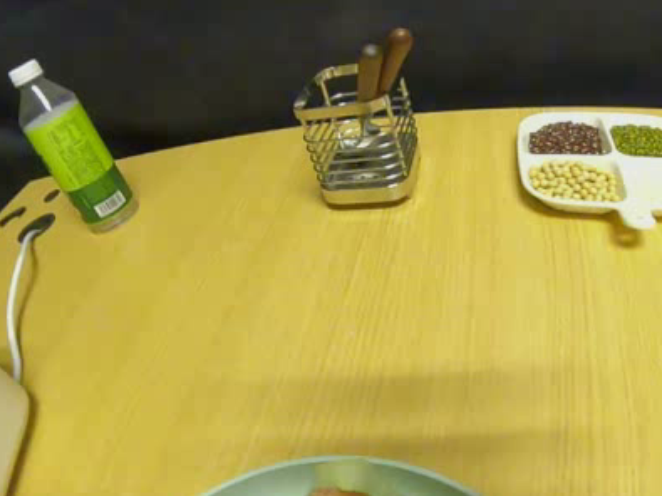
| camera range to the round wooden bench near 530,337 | 11.6 inches. |
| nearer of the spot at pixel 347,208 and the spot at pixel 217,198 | The spot at pixel 347,208. |
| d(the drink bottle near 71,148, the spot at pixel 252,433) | 14.7 inches. |
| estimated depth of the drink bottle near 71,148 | 19.2 inches. |
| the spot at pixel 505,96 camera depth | 22.9 inches. |
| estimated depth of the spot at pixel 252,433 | 11.2 inches. |
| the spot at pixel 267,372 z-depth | 12.6 inches. |
